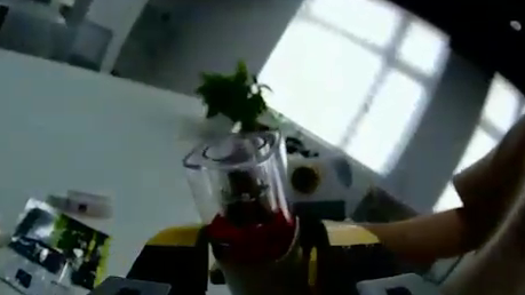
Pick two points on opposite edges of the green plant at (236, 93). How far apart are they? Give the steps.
Real span ≈ 32.9 cm
Opposite edges: (203, 81), (267, 105)
Span in the image = √((267 − 203)² + (105 − 81)²) = 68 px
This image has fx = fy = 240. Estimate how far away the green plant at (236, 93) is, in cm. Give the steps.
Depth = focal length × real span ÷ span in the image = 240 × 32.9 ÷ 68 = 116.1 cm
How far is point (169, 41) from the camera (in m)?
2.913
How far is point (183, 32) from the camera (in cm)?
285.9
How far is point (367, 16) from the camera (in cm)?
222.8
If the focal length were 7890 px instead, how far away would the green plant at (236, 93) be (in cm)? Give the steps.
Depth = focal length × real span ÷ span in the image = 7890 × 32.9 ÷ 68 = 3817.4 cm
